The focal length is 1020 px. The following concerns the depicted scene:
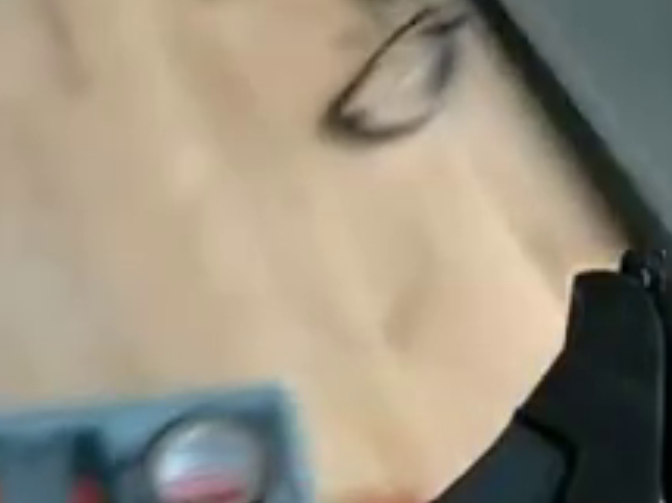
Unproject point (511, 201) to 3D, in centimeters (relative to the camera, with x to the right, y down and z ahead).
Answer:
(9.0, -2.5, 51.6)

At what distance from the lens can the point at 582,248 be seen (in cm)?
50.3

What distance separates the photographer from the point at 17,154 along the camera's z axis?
479 millimetres

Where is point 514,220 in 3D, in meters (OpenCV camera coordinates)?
(0.090, -0.015, 0.508)

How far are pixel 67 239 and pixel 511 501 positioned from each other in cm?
40.9

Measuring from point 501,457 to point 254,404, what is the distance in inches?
12.84

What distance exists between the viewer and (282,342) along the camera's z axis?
0.437 meters

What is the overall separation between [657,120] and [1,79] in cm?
158.4

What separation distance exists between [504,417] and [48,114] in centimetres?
24.9

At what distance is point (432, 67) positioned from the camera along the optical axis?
0.562 meters

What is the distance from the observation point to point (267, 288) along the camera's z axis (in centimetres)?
45.2

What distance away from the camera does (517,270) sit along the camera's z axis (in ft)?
1.593

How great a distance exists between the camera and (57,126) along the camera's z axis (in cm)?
49.4

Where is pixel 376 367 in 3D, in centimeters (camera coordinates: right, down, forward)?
(1.9, 4.8, 43.6)

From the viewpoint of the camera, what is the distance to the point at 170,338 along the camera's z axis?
42.9 cm

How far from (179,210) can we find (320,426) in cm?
12.2

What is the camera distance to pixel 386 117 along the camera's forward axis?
0.533 metres

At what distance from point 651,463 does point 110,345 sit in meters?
0.373
